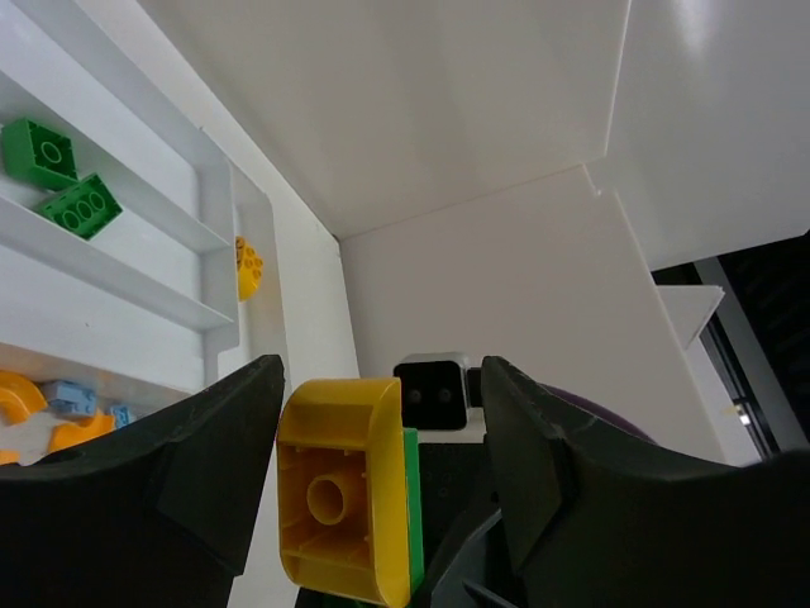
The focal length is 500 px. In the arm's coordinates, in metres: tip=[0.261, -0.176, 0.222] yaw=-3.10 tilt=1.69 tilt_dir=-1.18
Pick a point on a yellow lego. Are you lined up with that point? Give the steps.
Yellow lego: pixel (339, 488)
Where the gripper would land if lowered vertically: left of the image
Gap right in the image ≈ 0.009 m
Gap up in the image ≈ -0.035 m
Image right, in the arm's axes = (cos(yaw), sin(yaw)) = (cos(-3.10), sin(-3.10)) = (-0.999, -0.042)
Image up, in the arm's axes = (-sin(yaw), cos(yaw)) = (0.042, -0.999)
Move = gap right * image right + gap up * image up = 0.009 * (-0.999, -0.042) + (-0.035) * (0.042, -0.999) = (-0.010, 0.035) m
Goal = tip + move = (0.261, -0.176) + (-0.010, 0.035) = (0.251, -0.141) m
Length of the move = sqrt((-0.010)^2 + 0.035^2) = 0.036 m
Lined up (within 0.02 m)? 0.036 >= 0.02, so no
